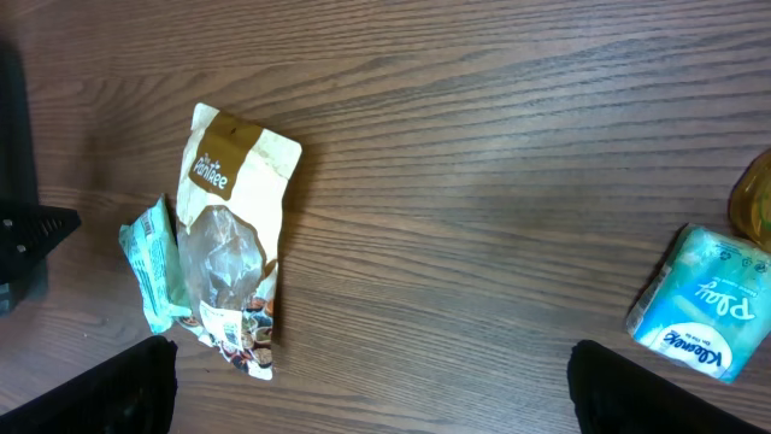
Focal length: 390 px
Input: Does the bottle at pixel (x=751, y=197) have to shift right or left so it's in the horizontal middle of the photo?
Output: left
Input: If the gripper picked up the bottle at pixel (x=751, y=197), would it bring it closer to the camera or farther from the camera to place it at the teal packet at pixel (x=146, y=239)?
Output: farther
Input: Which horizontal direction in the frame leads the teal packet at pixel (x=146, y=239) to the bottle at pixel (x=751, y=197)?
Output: right
